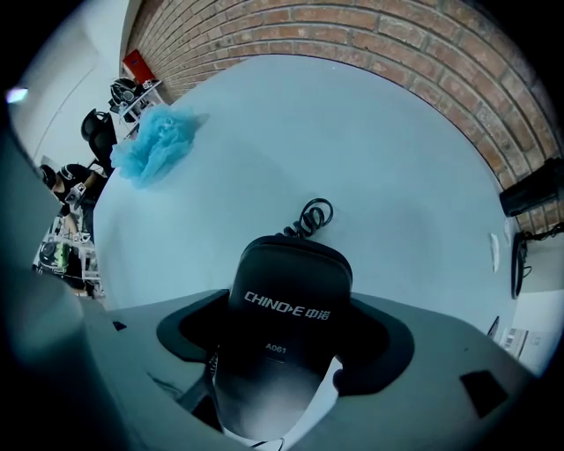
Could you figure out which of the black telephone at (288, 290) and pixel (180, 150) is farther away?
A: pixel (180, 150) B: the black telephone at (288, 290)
A
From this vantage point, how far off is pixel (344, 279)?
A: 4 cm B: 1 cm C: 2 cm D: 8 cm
D
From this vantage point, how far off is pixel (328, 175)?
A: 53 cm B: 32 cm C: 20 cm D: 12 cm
D
